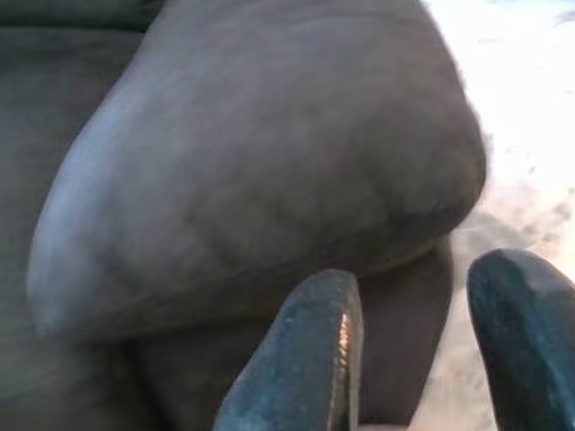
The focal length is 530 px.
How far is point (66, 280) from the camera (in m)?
0.281
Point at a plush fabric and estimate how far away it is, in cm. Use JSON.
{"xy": [285, 136], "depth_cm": 24.5}
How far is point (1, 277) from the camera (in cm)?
35.6
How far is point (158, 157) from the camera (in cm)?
25.8
